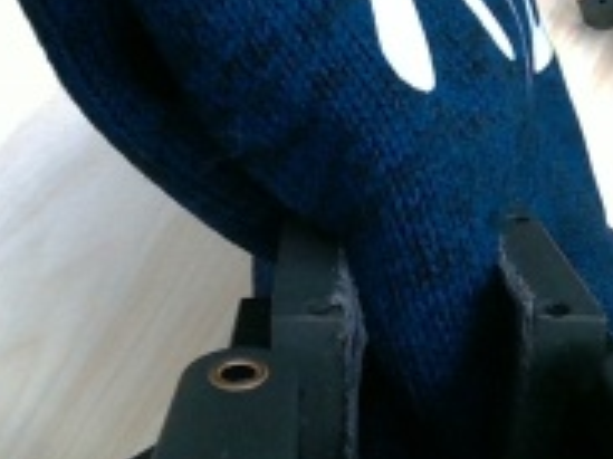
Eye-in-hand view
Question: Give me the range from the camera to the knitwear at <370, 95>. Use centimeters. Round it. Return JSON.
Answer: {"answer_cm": 9}

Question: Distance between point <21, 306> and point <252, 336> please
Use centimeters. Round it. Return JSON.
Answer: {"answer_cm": 20}

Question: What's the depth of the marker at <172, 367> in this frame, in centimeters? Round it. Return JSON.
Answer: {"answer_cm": null}

